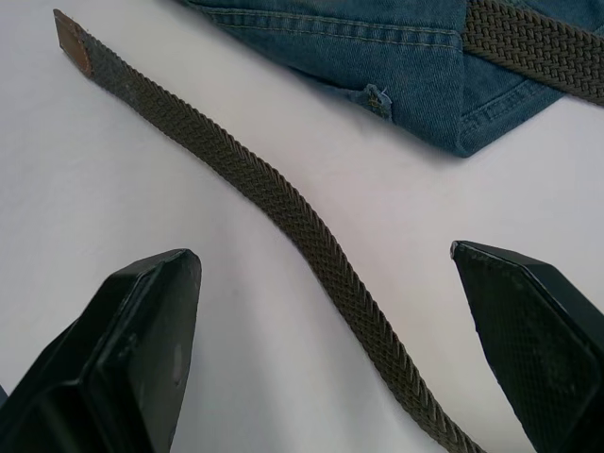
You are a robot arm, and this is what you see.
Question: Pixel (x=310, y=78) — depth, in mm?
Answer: 198 mm

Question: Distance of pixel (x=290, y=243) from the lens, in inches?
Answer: 6.8 in

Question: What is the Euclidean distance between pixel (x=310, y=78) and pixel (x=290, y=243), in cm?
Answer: 9.2 cm

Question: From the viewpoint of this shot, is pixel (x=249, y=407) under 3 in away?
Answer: No

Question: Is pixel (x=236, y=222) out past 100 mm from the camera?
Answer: Yes

